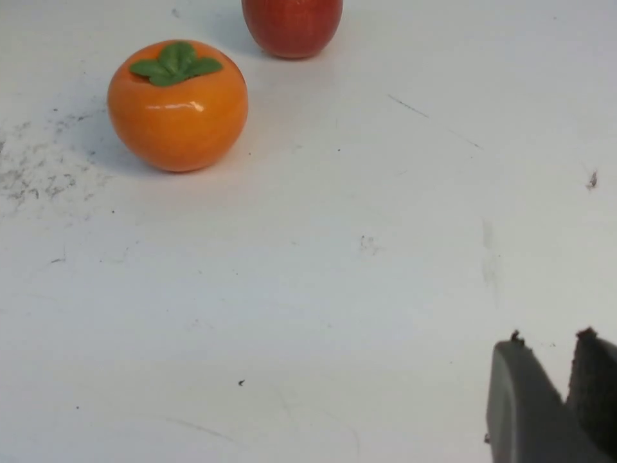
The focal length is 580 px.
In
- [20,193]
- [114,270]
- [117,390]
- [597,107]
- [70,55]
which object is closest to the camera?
[117,390]

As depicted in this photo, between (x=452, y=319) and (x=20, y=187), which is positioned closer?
(x=452, y=319)

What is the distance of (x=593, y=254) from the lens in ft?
1.029

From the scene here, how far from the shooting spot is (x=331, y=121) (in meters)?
0.416

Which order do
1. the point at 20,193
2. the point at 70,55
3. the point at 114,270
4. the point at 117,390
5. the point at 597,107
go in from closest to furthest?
the point at 117,390, the point at 114,270, the point at 20,193, the point at 597,107, the point at 70,55

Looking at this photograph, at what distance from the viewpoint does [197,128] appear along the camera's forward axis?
0.334 m

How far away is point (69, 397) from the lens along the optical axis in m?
0.253

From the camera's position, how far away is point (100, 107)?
1.403 ft

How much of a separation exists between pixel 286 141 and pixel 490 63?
0.656 ft

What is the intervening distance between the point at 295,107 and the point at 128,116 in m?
0.136

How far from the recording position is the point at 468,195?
0.352 metres

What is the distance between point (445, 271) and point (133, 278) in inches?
6.42

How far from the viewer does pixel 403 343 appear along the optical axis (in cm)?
27.2

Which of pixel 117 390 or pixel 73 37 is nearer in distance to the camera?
pixel 117 390

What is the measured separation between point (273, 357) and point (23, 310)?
0.126 m

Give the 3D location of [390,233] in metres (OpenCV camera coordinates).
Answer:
(0.046, 0.001, 0.328)

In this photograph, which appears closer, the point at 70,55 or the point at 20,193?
the point at 20,193

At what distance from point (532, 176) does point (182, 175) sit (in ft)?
0.721

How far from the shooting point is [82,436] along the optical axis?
240 millimetres

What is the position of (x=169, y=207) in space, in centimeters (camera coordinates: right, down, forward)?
(-8.2, -1.4, 34.6)

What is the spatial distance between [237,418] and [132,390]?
4.9cm

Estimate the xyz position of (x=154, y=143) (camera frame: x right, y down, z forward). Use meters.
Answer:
(-0.087, -0.050, 0.335)

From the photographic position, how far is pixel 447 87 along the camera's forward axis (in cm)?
45.1
